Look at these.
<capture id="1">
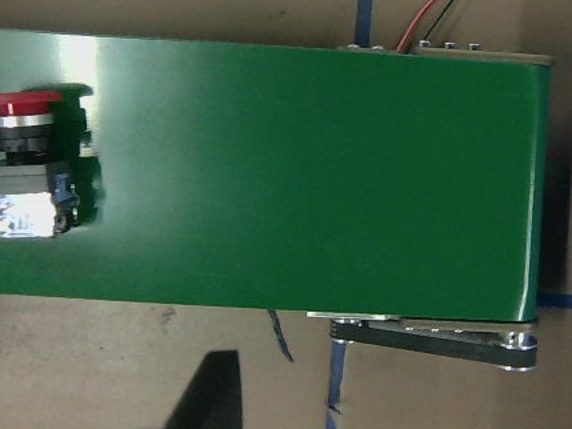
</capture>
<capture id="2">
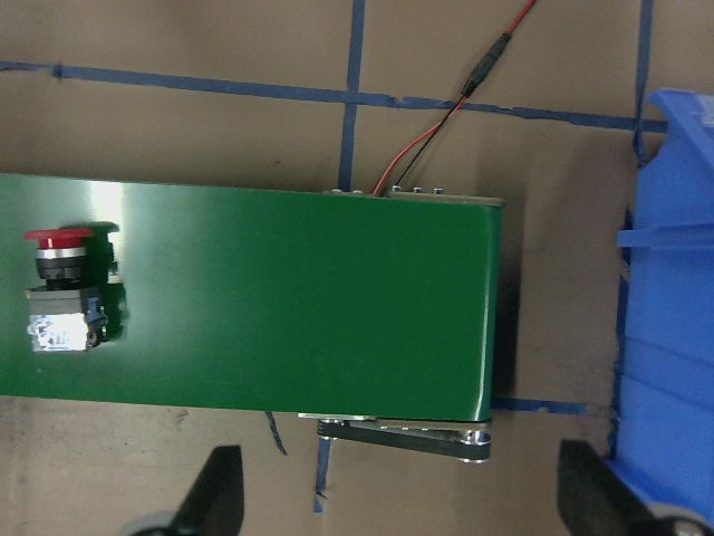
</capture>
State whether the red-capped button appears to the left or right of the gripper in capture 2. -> Left.
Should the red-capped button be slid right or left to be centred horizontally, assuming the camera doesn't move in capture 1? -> Right.
